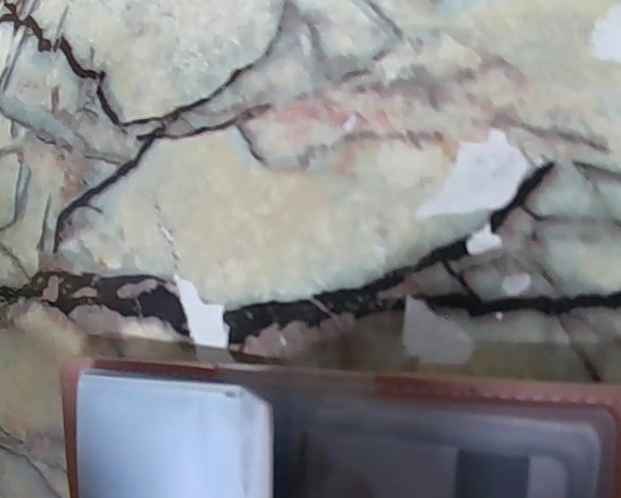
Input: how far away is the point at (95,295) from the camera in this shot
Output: Estimated at 7.5 in.
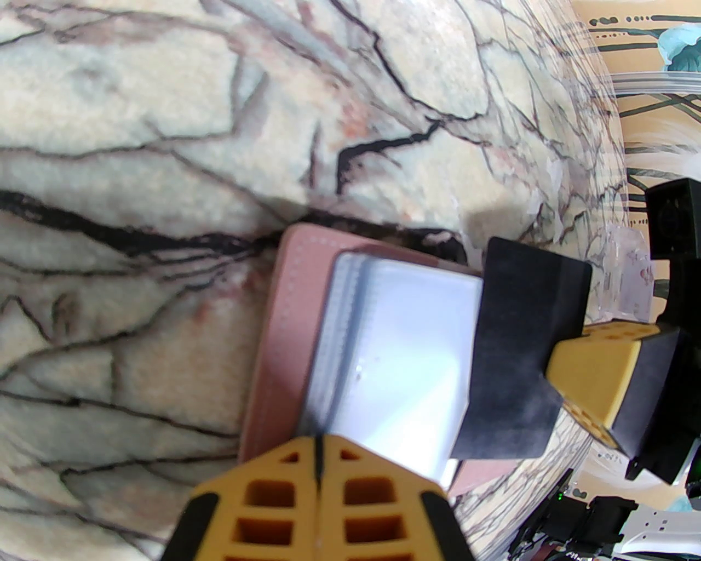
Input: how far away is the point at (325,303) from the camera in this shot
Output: Estimated at 3.4 in.
